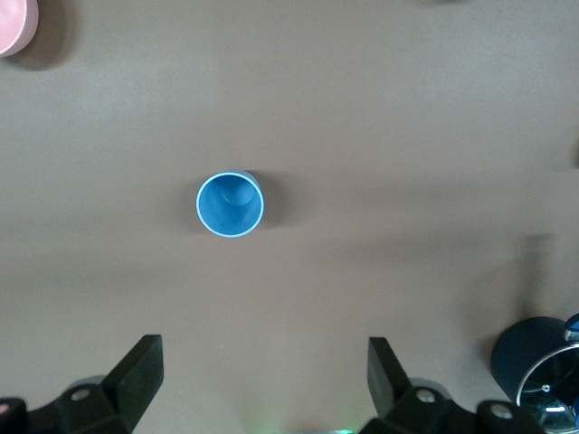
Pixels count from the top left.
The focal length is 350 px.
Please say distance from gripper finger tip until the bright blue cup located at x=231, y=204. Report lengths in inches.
about 14.4 inches
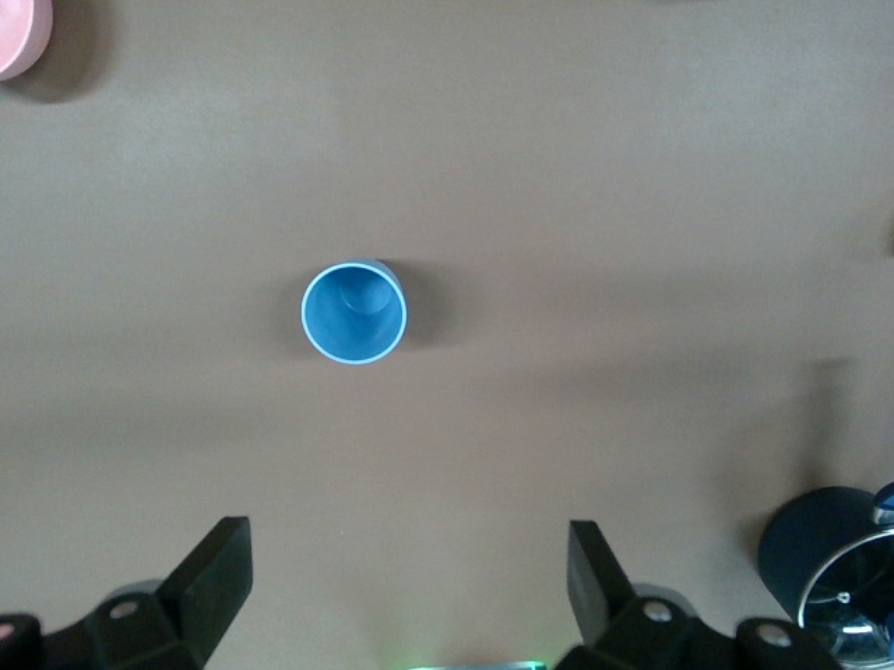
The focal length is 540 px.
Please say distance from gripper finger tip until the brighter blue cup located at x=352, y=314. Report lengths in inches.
about 14.1 inches
